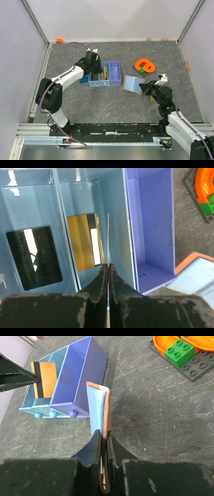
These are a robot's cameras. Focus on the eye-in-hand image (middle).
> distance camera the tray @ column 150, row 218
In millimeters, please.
~240 millimeters
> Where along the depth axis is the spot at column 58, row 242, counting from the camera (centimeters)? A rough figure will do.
~21 centimeters
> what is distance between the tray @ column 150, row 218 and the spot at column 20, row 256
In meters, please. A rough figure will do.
~0.20 meters
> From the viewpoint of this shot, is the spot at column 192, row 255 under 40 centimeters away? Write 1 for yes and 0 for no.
1
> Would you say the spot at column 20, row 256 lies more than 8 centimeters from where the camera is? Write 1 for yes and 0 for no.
1
